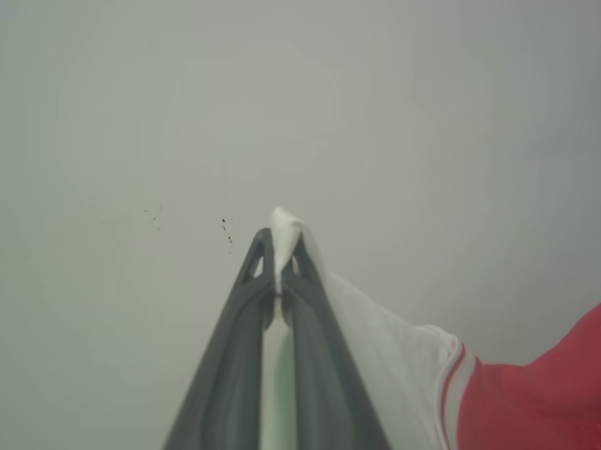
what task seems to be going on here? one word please grasping
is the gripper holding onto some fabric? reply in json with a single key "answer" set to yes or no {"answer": "yes"}
Is the plain pale wall near 76,124 more distant from the camera than 90 cm? nope
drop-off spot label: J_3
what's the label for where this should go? it's J_3
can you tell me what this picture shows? a gripper with dark grey fingers is pinching a piece of white fabric joined to a red part, in front of a plain pale surface with a few dark specks.
